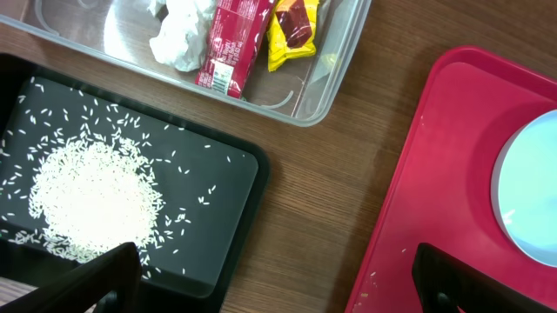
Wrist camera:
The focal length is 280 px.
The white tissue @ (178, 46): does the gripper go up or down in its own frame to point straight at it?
up

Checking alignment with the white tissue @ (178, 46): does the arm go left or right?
left

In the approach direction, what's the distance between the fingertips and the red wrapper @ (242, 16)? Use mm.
208

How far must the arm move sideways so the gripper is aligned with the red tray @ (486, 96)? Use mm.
243 right

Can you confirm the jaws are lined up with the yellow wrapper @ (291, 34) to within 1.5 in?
No.

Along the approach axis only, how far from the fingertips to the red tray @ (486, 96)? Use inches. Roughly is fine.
10

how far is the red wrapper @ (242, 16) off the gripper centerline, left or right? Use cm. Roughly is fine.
3 left

